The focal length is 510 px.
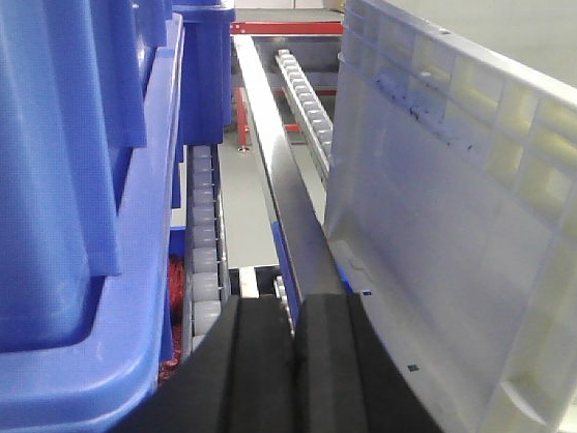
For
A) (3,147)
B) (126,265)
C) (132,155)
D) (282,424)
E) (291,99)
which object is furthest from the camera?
(291,99)

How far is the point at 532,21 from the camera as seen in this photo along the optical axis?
41.0cm

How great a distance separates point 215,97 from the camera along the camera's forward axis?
2.051 ft

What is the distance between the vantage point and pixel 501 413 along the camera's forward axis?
24.6cm

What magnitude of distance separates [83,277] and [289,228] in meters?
0.299

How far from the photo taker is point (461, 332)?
287 mm

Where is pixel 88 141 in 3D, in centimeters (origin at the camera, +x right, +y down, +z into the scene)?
(-6.7, -2.5, 17.3)

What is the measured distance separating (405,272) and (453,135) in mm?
109

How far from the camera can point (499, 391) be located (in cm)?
24.6

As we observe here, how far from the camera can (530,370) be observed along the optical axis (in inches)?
9.46

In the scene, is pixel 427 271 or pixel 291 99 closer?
pixel 427 271

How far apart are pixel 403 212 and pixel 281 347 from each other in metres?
0.257

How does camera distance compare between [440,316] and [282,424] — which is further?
[440,316]

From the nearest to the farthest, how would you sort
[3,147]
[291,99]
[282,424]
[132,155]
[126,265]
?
[282,424] → [3,147] → [126,265] → [132,155] → [291,99]

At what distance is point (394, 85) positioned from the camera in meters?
0.333

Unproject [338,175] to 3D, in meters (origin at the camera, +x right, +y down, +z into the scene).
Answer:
(0.041, -0.034, 0.425)

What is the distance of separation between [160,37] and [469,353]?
349 millimetres

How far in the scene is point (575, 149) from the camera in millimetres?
204

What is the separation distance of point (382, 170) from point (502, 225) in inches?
4.85

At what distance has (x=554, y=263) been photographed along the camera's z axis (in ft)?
0.734

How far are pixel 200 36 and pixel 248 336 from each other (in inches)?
21.10

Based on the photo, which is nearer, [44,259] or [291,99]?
[44,259]

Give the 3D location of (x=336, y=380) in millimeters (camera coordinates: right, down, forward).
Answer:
(8, 27, 85)
